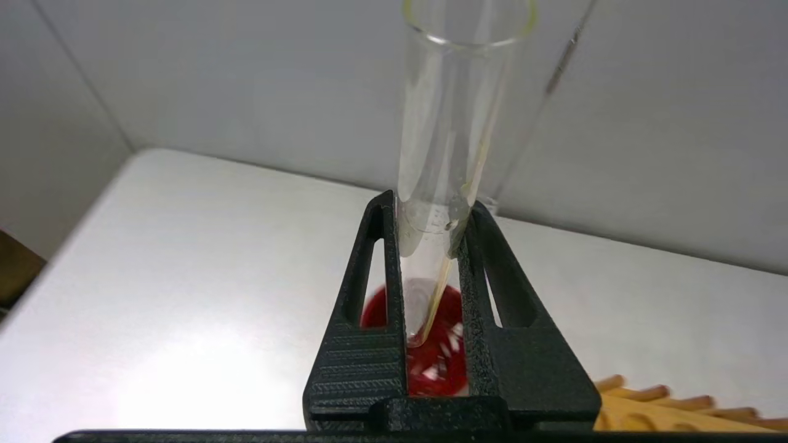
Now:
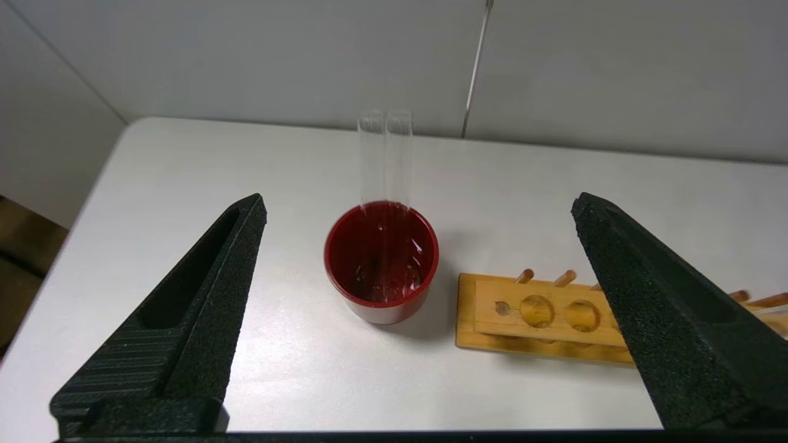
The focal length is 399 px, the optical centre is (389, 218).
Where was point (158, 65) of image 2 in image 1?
[182, 101]
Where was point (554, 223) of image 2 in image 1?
[576, 310]
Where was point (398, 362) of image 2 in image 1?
out of view
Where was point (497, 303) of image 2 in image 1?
hidden
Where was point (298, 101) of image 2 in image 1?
[322, 155]
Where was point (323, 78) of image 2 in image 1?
[355, 136]
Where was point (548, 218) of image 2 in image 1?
[570, 304]
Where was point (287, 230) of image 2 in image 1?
[296, 290]
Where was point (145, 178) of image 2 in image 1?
[143, 215]
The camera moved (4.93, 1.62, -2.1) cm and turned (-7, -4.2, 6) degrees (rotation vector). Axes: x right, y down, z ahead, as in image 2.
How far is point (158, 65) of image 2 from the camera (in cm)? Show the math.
In image 1: (182, 101)
Lens distortion: small
With the camera's turn undone = (182, 101) rotated by (7, 4.2, -6) degrees = (197, 73)
Parallax in x = 197 − 158 = 39 px
Pixels from centre = 197 − 389 = -192 px
Depth = (focal length × move right − pixels from centre × move ahead) ÷ parallax = (399 × 4.93 − (-192) × (-2.1)) ÷ 39 = (1967.07 − 403.2) ÷ 39 = 1563.87 ÷ 39 = 40.1 cm
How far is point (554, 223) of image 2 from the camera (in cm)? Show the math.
In image 1: (576, 310)
Lens distortion: small
With the camera's turn undone = (576, 310) rotated by (7, 4.2, -6) degrees = (616, 241)
Parallax in x = 616 − 554 = 62 px
Pixels from centre = 616 − 389 = 227 px
Depth = (focal length × move right − pixels from centre × move ahead) ÷ parallax = (399 × 4.93 − 227 × (-2.1)) ÷ 62 = (1967.07 − (-476.7)) ÷ 62 = 2443.77 ÷ 62 = 39.4 cm
